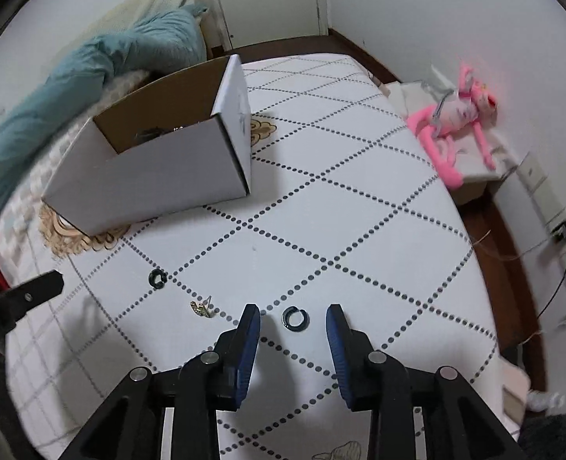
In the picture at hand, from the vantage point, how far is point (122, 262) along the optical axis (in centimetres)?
16.5

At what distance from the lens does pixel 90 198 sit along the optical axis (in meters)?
0.14

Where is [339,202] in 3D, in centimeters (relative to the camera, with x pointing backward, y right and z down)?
(-16.0, 3.8, -1.9)

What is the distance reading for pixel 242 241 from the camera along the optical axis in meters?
0.16

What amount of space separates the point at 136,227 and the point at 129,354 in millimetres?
104

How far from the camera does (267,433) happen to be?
0.311ft

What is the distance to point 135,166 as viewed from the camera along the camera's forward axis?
5.15 inches

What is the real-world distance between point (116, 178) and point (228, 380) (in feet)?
0.48

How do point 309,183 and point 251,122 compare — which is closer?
point 309,183

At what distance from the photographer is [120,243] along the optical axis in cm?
17.5

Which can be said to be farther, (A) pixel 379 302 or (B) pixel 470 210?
(B) pixel 470 210

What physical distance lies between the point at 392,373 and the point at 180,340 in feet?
0.40

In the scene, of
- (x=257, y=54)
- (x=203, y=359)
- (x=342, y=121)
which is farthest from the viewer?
(x=257, y=54)

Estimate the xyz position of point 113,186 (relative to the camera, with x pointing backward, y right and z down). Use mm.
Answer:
(-141, -122, -33)

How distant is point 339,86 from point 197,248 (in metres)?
0.24

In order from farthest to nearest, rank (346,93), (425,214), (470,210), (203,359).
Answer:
1. (470,210)
2. (346,93)
3. (425,214)
4. (203,359)

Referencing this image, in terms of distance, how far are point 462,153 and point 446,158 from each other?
0.08 m

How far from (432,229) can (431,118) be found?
0.58 meters

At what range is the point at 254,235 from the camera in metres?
0.16

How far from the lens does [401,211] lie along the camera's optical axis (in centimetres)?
15.0

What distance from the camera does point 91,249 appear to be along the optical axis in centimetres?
17.9

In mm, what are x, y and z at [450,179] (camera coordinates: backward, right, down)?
(-395, 333, -108)

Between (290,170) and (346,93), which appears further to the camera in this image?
(346,93)
